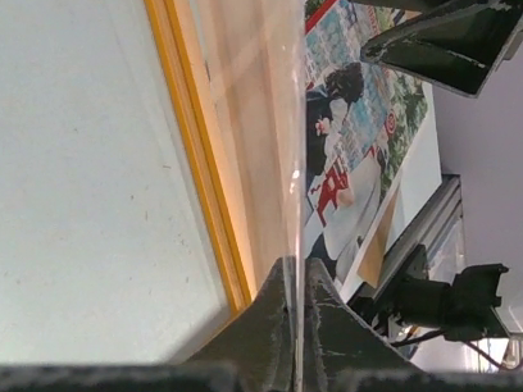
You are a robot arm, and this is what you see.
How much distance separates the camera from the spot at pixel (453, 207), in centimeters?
91.5

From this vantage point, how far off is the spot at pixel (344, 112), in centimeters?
58.1

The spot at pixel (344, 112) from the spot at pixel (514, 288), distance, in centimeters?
27.8

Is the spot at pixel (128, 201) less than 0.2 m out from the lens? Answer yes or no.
no

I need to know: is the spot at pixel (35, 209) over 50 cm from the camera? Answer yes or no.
no

